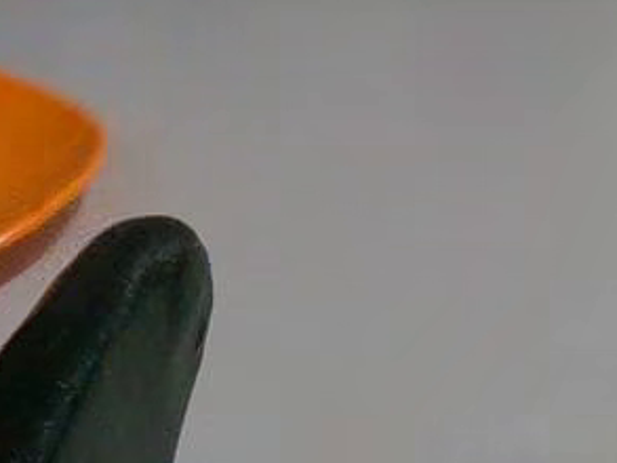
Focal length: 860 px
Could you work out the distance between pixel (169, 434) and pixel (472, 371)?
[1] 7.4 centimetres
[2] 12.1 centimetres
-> 2
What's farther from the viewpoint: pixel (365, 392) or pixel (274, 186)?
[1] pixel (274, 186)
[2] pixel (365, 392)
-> 1
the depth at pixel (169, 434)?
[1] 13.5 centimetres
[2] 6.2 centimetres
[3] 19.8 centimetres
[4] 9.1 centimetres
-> 4
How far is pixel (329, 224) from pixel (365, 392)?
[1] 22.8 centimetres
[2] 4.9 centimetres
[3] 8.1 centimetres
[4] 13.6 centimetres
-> 3
